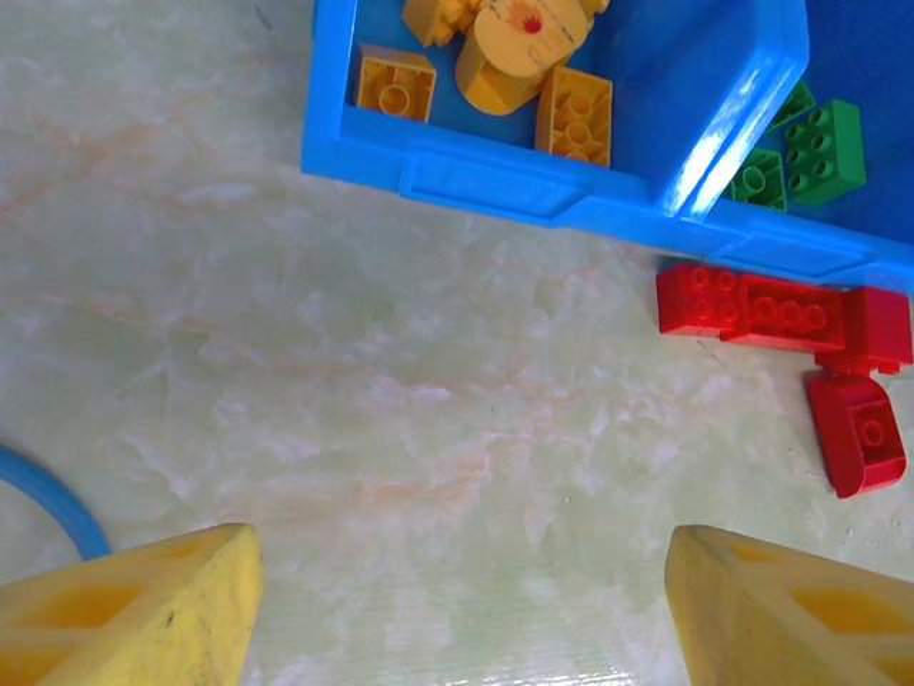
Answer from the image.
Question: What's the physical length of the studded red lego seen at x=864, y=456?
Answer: 5.9 cm

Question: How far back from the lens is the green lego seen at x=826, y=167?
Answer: 30.3 cm

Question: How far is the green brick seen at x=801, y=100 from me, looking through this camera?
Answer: 31.8 cm

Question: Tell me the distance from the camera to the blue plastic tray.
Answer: 21.5 cm

